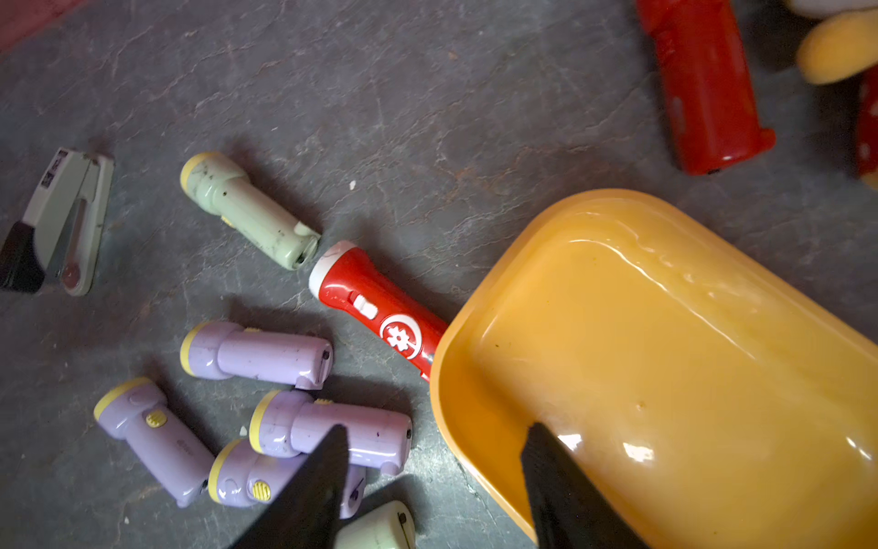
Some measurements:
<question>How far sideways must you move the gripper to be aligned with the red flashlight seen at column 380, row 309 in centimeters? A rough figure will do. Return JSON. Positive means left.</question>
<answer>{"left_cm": 4}</answer>
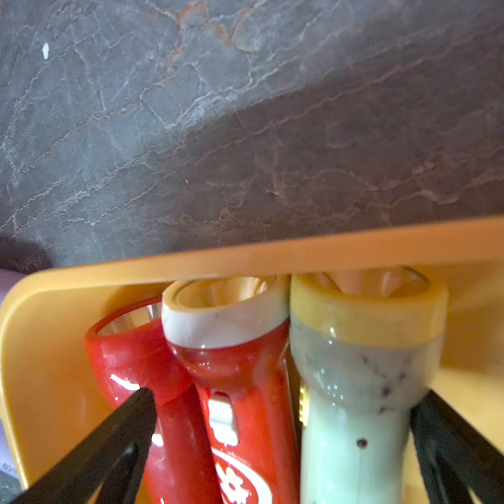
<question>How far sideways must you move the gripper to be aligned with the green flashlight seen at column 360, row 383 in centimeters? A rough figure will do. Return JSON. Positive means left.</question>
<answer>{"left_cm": -2}</answer>
